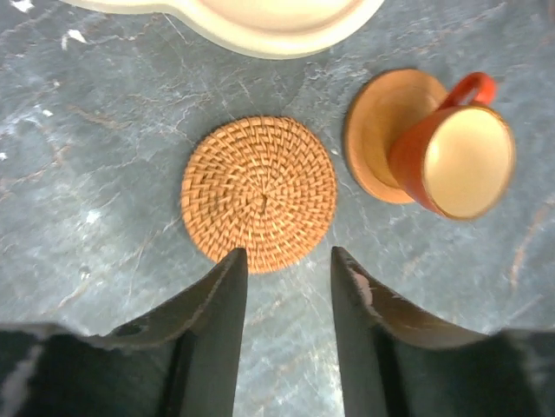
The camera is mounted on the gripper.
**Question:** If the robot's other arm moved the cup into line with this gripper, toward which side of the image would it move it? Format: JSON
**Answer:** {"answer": "left"}

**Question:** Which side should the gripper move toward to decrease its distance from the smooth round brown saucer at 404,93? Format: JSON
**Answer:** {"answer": "right"}

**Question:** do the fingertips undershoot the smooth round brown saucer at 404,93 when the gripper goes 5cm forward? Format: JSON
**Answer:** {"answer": true}

